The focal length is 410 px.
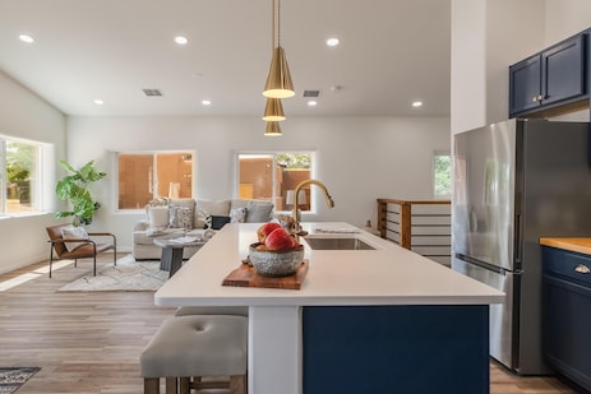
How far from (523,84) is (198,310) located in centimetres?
278

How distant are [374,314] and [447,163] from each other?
21.8ft

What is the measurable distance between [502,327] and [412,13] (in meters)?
2.99

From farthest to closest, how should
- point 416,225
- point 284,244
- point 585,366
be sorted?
point 416,225 > point 585,366 > point 284,244

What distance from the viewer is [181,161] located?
7.36 meters

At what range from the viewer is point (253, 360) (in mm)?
1344

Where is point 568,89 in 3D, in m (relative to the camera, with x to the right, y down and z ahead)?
(1.74, -0.69, 2.70)

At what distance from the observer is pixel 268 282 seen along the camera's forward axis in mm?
1429

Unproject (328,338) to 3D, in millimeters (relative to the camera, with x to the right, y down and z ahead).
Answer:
(110, 480, 1404)

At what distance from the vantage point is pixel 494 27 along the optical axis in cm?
322

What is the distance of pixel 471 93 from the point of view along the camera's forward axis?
3427 mm

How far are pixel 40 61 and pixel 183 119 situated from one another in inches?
98.9

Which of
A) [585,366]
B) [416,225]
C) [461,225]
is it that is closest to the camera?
[585,366]

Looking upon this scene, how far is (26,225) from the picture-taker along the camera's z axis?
5.88 meters

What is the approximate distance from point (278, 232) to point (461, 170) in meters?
2.17

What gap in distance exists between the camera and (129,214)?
7.19 meters

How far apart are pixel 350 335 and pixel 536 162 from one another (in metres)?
1.86

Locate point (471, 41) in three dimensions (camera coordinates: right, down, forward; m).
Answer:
(1.45, -1.29, 3.43)

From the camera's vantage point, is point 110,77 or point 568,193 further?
point 110,77

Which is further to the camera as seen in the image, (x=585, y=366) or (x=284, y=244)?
(x=585, y=366)

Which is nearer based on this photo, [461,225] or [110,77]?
[461,225]

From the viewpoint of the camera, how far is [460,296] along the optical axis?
4.42ft

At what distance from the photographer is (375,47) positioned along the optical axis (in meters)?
4.80
